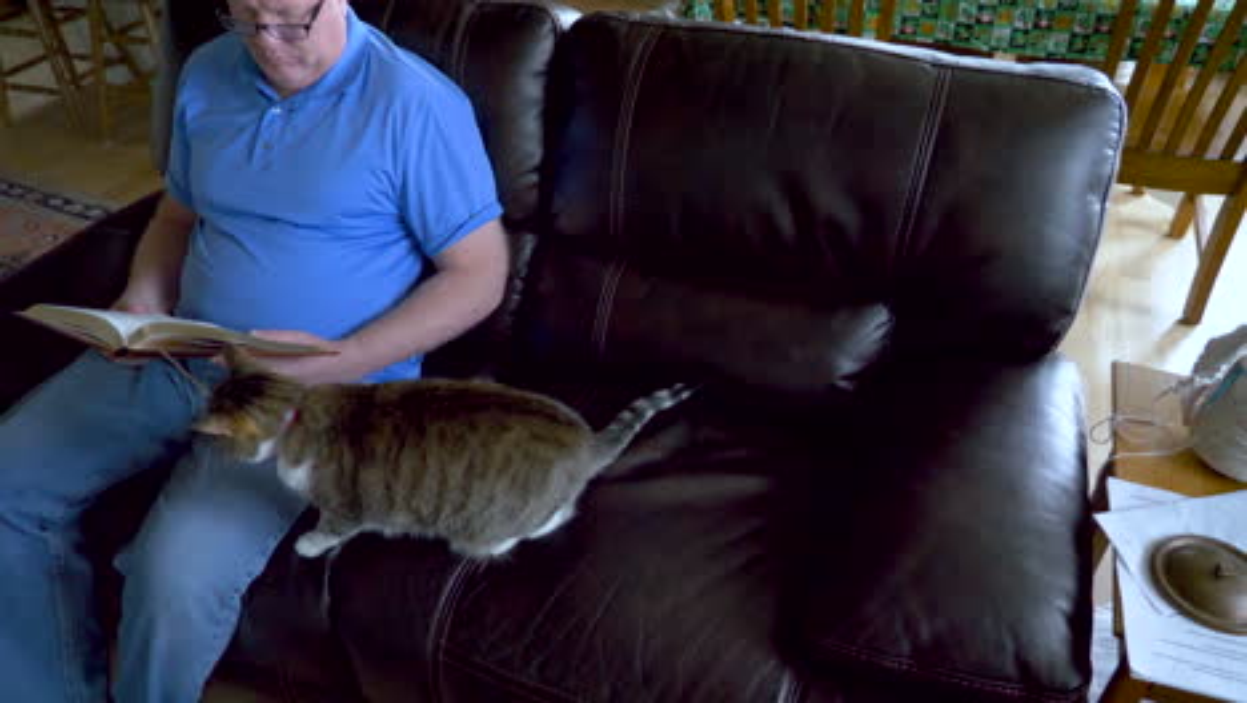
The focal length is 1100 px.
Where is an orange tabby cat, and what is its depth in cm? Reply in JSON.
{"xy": [424, 451], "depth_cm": 121.2}
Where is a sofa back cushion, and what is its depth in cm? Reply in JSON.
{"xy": [811, 201], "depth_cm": 133.7}
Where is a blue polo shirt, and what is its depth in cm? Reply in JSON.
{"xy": [321, 187], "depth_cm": 131.3}
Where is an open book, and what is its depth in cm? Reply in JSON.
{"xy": [155, 334], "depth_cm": 116.6}
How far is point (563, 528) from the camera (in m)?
1.259
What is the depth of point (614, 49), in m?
1.409
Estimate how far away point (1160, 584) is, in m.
1.093
